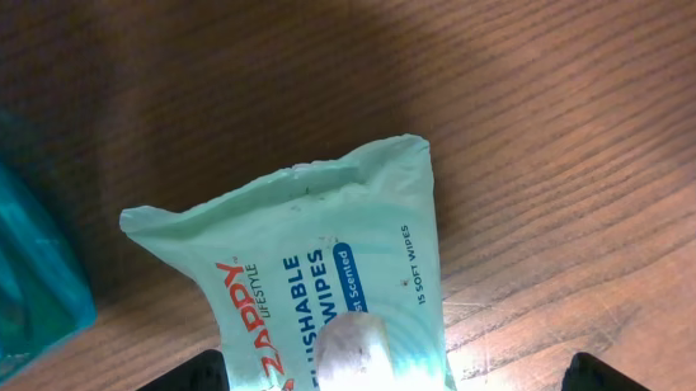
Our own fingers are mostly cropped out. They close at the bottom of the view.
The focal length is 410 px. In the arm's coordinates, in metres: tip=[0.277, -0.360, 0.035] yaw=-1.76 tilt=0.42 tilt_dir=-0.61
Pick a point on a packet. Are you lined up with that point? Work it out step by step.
Packet: at (306, 251)
Going straight down, the gripper lands at: (382, 358)
Error right in the picture ≈ -0.018 m
Error up in the picture ≈ 0.027 m
Picture right, in the arm's axes = (cos(yaw), sin(yaw)) = (cos(-1.76), sin(-1.76)) = (-0.188, -0.982)
Picture up, in the arm's axes = (-sin(yaw), cos(yaw)) = (0.982, -0.188)
Move = error right × picture right + error up × picture up = -0.018 × (-0.188, -0.982) + 0.027 × (0.982, -0.188) = (0.030, 0.013) m
New position = tip + move = (0.277, -0.360) + (0.030, 0.013) = (0.307, -0.347) m
Length of the move = √(0.030² + 0.013²) = 0.033 m
Lined up (within 0.02 m)? 0.033 ≥ 0.02, so no
